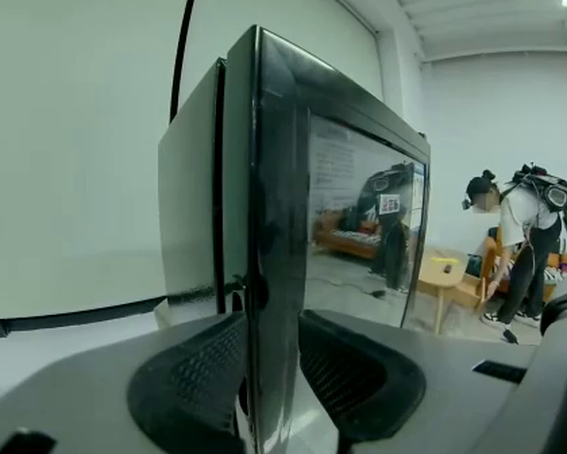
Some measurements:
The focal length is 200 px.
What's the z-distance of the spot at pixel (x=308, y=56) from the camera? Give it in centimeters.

10.1 cm

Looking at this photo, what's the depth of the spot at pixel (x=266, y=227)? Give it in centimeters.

10.3 cm

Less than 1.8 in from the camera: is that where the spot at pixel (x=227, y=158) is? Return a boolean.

false

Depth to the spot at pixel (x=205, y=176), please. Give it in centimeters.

12.2 cm

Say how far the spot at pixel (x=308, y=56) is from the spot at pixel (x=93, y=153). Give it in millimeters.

753 mm

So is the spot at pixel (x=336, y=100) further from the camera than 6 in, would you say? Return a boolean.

false

